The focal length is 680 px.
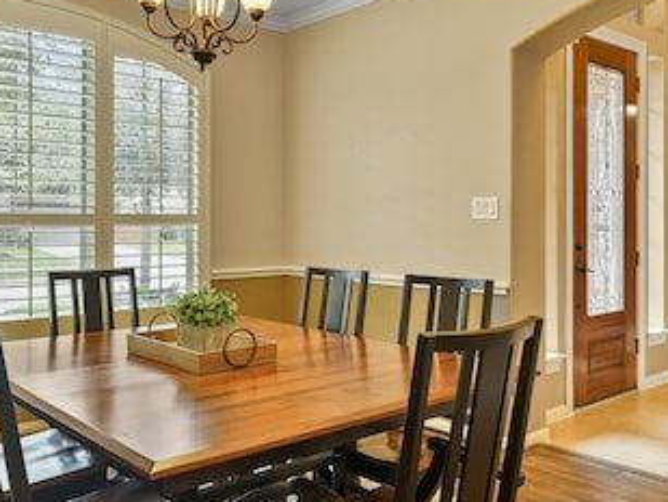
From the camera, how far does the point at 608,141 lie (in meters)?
4.85

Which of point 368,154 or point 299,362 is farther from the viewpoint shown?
point 368,154

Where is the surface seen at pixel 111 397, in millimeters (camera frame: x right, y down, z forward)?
(-619, 403, 1876)

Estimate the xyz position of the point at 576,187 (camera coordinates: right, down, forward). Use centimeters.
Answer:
(159, -43, 448)

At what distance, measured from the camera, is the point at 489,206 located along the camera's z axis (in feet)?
12.1

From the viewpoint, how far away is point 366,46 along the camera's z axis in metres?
4.34

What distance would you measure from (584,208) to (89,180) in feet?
10.5

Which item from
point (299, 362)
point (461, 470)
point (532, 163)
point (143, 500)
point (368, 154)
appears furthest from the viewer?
point (368, 154)

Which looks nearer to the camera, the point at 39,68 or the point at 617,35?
the point at 39,68

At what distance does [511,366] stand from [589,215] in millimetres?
3395

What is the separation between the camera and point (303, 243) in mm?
4865

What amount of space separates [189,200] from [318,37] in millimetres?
1463

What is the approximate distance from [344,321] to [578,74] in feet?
8.29

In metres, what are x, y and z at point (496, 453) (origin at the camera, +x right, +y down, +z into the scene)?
(0.37, 0.46, 1.58)

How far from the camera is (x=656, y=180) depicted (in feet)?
17.6

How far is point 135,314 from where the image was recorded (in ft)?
10.4

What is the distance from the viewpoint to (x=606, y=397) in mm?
4833

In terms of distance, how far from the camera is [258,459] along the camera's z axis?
1.56 meters

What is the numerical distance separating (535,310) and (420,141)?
1.17m

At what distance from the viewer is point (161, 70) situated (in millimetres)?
4241

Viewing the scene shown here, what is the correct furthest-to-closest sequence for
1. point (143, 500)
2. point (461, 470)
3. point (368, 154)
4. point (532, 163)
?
1. point (368, 154)
2. point (532, 163)
3. point (143, 500)
4. point (461, 470)

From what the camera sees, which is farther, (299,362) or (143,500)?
(299,362)

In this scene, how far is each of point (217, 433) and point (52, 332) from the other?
5.81 ft
